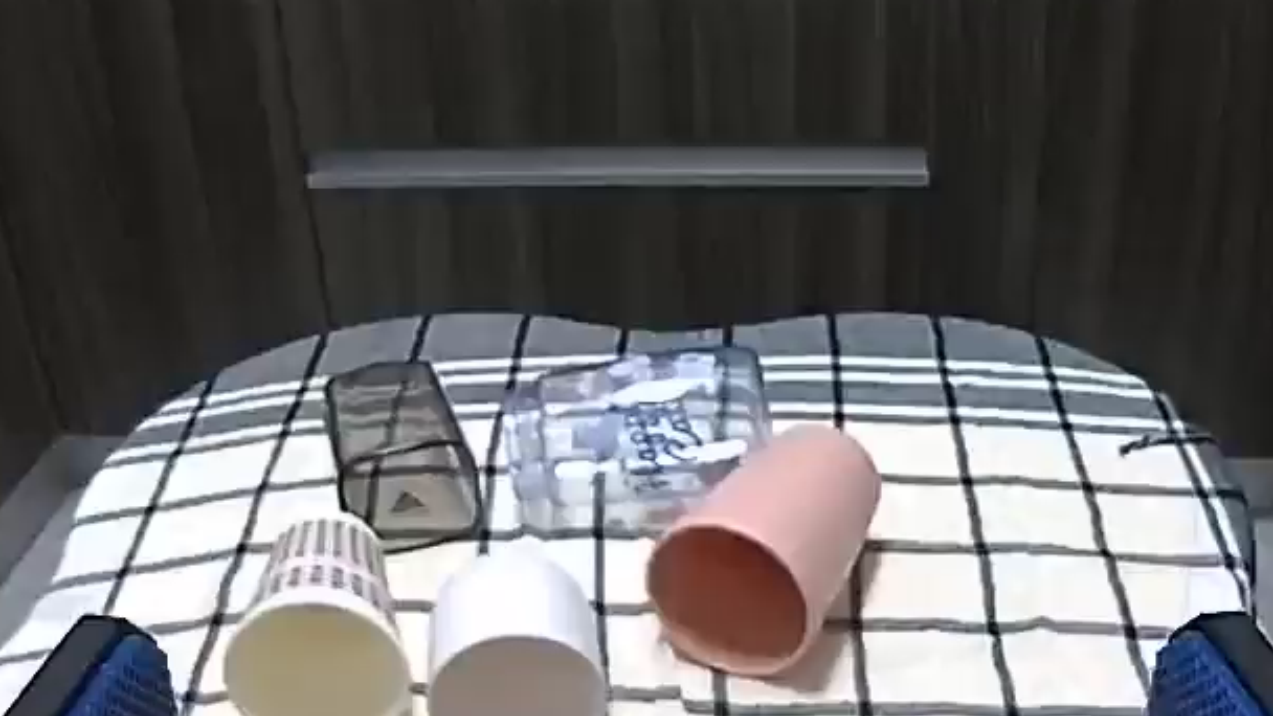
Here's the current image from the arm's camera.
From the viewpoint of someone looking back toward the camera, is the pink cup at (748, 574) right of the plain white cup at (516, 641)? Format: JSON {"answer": "no"}
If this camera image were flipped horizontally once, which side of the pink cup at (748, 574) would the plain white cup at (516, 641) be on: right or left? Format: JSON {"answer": "right"}
